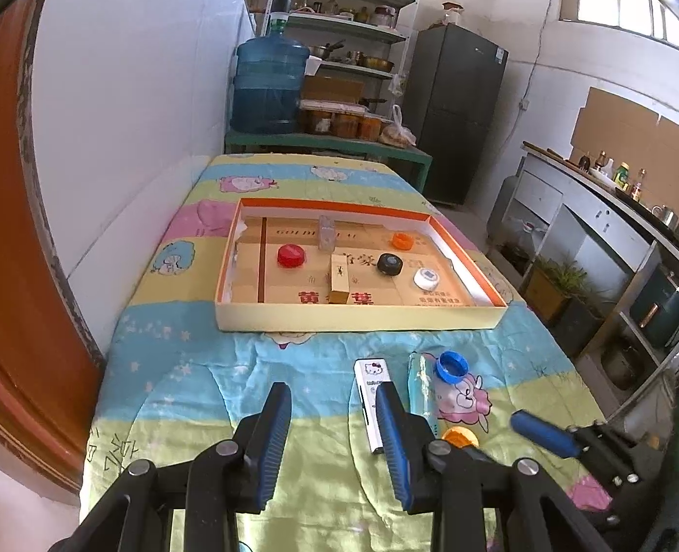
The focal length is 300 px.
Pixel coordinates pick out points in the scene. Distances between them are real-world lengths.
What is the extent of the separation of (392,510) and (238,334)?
0.599 feet

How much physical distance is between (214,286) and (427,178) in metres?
2.163

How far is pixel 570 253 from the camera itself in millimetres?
1264

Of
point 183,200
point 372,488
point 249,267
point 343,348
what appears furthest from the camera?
point 183,200

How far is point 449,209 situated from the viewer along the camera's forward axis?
231.3cm

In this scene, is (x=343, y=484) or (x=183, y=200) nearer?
(x=343, y=484)

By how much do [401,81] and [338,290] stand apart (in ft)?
6.974

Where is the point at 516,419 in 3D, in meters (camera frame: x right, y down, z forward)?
(0.127, 0.097, 0.167)

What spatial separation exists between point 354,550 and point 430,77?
230.4 centimetres

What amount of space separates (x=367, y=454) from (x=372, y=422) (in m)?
0.024

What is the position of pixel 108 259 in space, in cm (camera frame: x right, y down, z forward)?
(-21.4, -2.3, 21.9)

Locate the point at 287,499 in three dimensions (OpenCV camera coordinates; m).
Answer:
(-0.031, 0.133, 0.143)

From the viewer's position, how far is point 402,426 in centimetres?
8.6

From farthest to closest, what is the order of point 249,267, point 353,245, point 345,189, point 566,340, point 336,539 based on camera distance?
point 566,340, point 345,189, point 353,245, point 249,267, point 336,539

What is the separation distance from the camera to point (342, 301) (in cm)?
29.5

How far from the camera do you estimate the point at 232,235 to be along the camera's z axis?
0.333 metres

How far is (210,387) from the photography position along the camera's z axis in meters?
0.197

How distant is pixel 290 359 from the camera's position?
231mm

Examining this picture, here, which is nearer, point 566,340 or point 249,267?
point 249,267

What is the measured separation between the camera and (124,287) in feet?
0.827

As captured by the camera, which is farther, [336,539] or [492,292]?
[492,292]

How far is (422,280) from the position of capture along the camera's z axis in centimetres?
34.3

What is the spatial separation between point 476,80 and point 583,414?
2.274m
